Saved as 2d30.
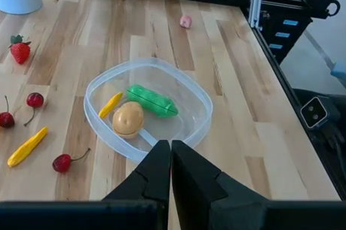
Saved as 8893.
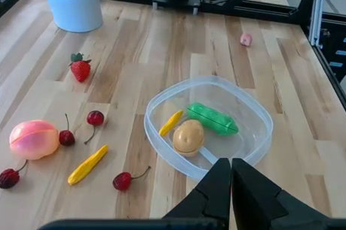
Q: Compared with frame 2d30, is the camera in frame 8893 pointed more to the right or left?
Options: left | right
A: left
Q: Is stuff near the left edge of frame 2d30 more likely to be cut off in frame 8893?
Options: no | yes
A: no
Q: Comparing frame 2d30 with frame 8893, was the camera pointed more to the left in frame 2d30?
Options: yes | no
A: no
